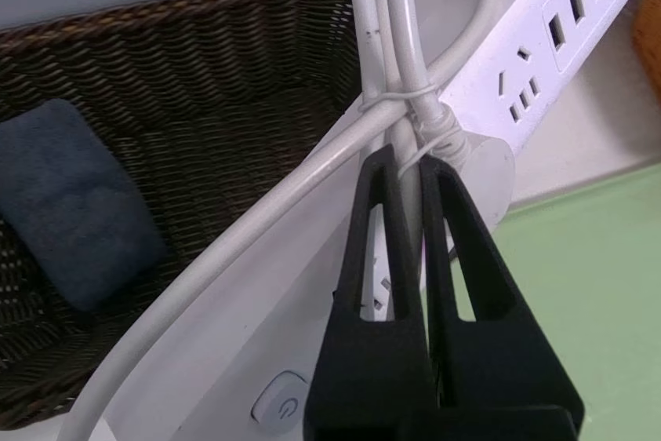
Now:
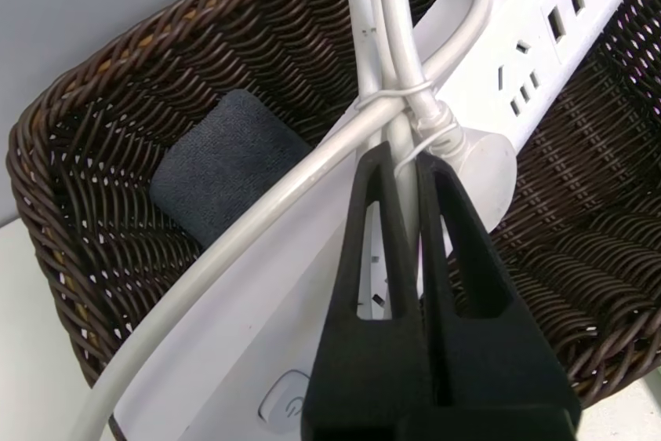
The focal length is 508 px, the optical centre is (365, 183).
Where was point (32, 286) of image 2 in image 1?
out of view
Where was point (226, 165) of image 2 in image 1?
[32, 150]
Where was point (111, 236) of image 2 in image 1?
out of view
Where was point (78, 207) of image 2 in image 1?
out of view
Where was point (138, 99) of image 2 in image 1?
out of view
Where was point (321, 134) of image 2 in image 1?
[133, 151]
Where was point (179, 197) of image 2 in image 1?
out of view
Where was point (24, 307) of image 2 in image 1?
out of view
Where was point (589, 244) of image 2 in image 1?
hidden
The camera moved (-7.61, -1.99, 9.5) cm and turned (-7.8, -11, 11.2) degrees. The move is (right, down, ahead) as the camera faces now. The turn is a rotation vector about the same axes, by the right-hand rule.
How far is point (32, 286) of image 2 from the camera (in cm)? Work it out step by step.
Match in image 1: out of view, so can't triangulate
Depth ≈ 31.1 cm
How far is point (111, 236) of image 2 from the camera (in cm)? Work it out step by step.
Match in image 1: out of view, so can't triangulate
Depth ≈ 21.5 cm
